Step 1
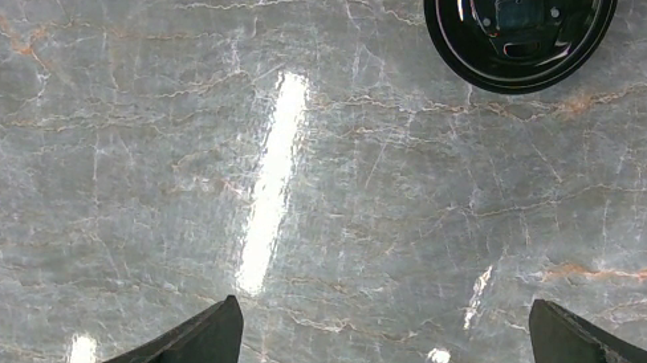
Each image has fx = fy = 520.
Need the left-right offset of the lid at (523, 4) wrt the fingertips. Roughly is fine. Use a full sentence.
The side offset from the fingertips to the lid at (523, 4) works out to 0.07 meters right.
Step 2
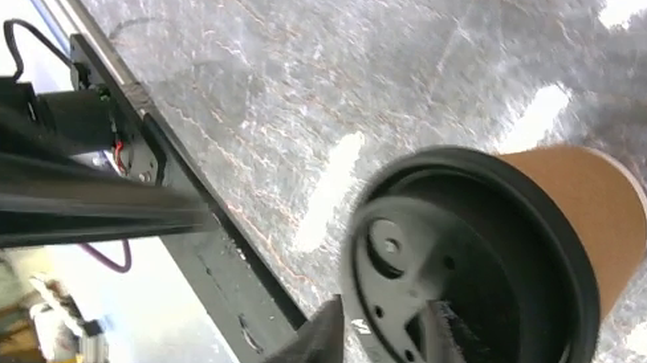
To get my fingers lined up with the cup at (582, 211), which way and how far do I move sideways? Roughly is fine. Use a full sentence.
The left/right displacement of the cup at (582, 211) relative to the tool tip is 0.06 meters right.
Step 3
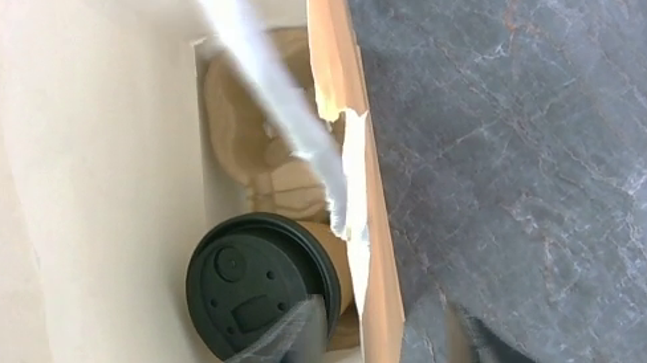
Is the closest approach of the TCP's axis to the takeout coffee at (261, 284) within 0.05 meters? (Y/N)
N
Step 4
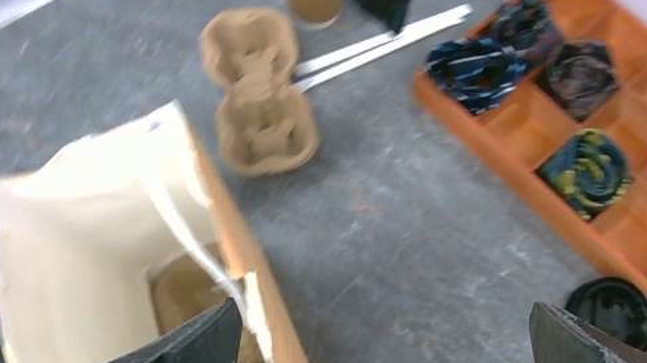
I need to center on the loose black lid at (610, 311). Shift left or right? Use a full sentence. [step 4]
With the gripper as reference, the loose black lid at (610, 311) sits to the right.
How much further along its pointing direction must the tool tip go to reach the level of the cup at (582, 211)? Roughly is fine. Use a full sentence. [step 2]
Along the tool axis, the cup at (582, 211) sits beyond the tool tip by 0.02 meters.
